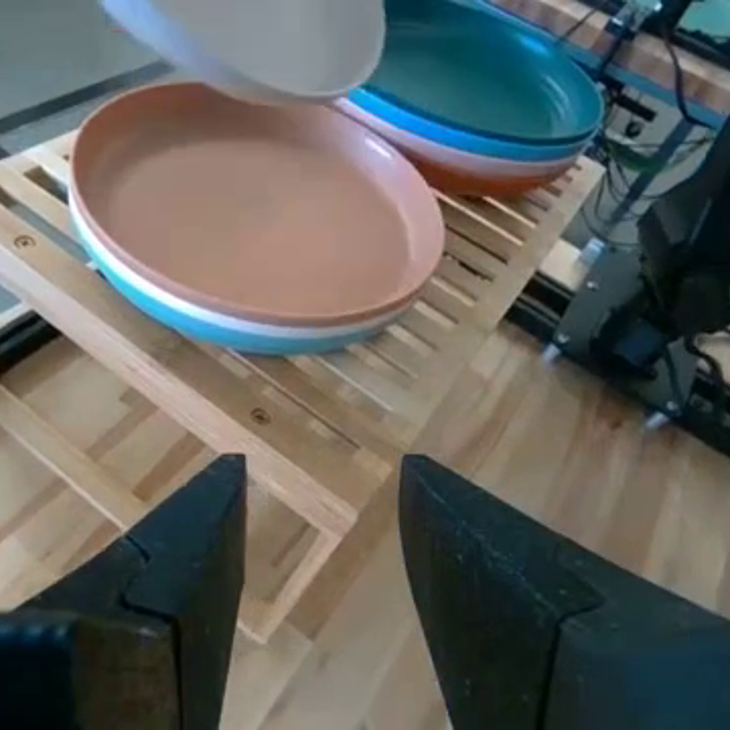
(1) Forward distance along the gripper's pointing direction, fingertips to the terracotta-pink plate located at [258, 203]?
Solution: Around 25.4 centimetres to go.
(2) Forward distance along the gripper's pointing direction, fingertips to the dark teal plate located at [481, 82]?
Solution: Around 40.3 centimetres to go.
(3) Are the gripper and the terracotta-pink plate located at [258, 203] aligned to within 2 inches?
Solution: yes
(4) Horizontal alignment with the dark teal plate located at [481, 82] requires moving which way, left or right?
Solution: For the dark teal plate located at [481, 82], it's right.
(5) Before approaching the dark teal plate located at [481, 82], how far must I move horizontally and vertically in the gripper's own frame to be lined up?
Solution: To line the gripper up with the dark teal plate located at [481, 82] in its own frame, it should move 13.5 centimetres right and 8.9 centimetres up.
